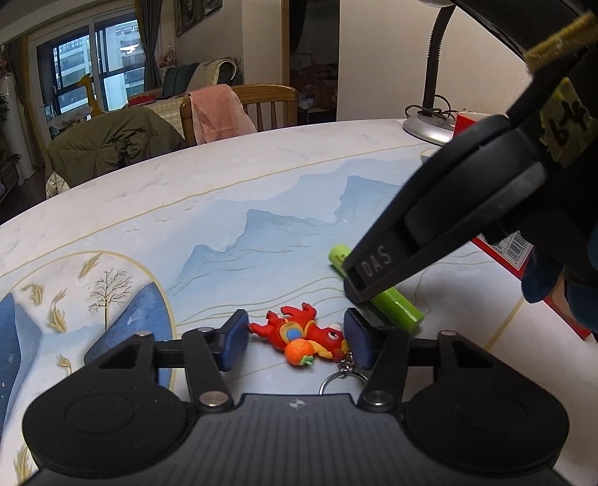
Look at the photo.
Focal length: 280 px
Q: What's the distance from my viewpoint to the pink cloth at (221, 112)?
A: About 86.5 cm
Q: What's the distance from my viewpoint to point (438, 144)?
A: About 45.1 cm
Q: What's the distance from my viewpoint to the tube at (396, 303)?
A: About 15.6 cm
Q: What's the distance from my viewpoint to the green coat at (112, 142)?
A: About 81.7 cm
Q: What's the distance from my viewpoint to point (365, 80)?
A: About 85.6 cm
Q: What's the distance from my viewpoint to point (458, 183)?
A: About 6.3 cm
